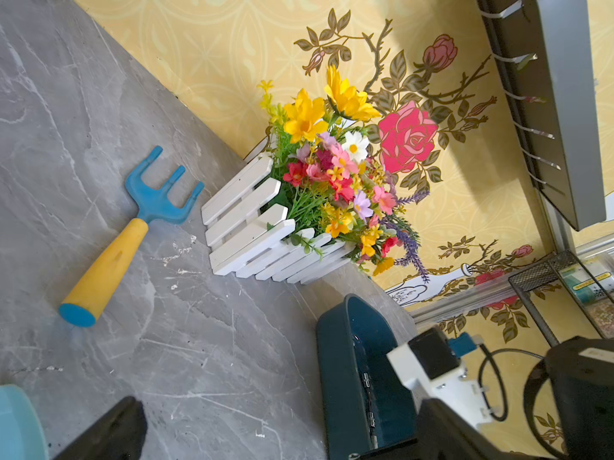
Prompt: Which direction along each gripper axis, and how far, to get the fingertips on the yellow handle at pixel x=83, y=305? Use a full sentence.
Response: Go 13.3 centimeters to the left, 3.4 centimeters down and 9.9 centimeters forward.

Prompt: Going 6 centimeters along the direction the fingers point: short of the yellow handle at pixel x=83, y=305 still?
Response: yes

